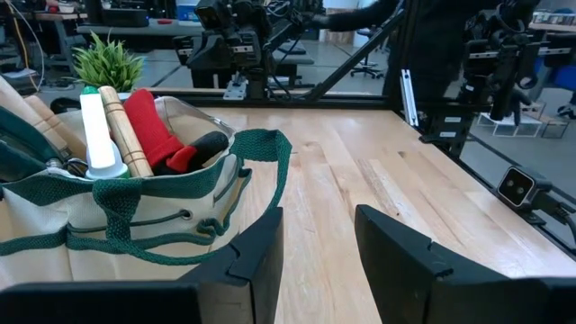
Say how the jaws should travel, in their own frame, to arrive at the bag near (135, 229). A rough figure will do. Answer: 11 centimeters to the left, 5 centimeters down, 7 centimeters forward
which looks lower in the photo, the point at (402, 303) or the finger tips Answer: the point at (402, 303)
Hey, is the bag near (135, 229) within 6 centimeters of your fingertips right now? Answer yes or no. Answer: no
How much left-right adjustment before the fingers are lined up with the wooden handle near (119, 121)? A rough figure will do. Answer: 15 centimeters to the left
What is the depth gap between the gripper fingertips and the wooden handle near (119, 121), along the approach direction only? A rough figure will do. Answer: 14 centimeters
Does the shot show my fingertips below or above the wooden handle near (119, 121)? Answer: below
